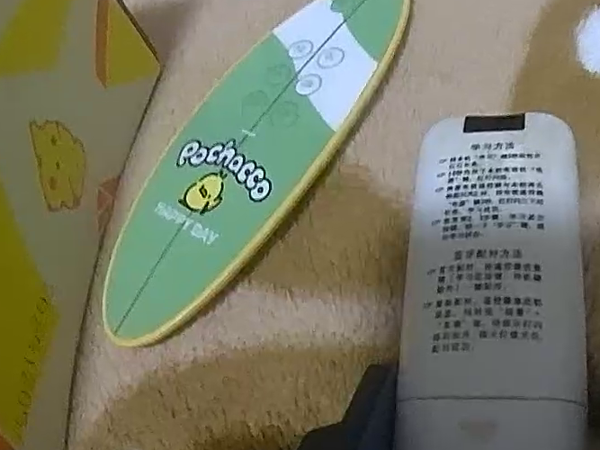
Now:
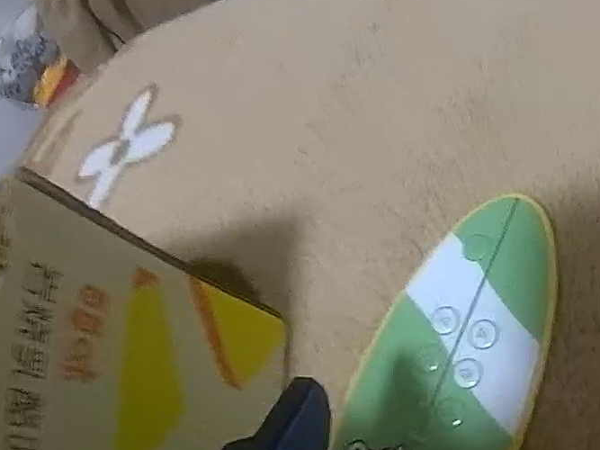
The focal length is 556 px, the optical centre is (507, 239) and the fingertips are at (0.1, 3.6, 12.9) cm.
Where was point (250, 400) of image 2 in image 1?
[111, 101]
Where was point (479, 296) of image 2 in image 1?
[334, 33]
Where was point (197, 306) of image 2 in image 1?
[98, 3]
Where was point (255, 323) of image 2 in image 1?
[137, 48]
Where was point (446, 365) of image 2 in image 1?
[291, 79]
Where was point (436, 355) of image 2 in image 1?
[285, 72]
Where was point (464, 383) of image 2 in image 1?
[303, 91]
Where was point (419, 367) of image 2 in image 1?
[267, 82]
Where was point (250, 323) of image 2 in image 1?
[133, 45]
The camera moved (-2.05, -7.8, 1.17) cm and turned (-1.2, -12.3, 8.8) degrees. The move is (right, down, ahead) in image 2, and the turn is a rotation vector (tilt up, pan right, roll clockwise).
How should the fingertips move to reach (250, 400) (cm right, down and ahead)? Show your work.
Same point in image 1: (111, 101)
Lens distortion: too large to triangulate
Depth ~ 15.4 cm
Right of the camera ~ -7.9 cm
Down from the camera ~ 5.0 cm
From the fingertips = (right, down, depth) - fingertips = (-7.9, 5.0, 15.4) - (0.1, 3.6, 12.9) = (-8.0, 1.4, 2.5) cm
Between the fingers? no
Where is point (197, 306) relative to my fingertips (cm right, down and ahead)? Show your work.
Same point in image 1: (98, 3)
Lens distortion: too large to triangulate
Depth ~ 14.2 cm
Right of the camera ~ -8.9 cm
Down from the camera ~ 1.9 cm
From the fingertips = (right, down, depth) - fingertips = (-8.9, 1.9, 14.2) - (0.1, 3.6, 12.9) = (-9.0, -1.7, 1.3) cm
Between the fingers? no
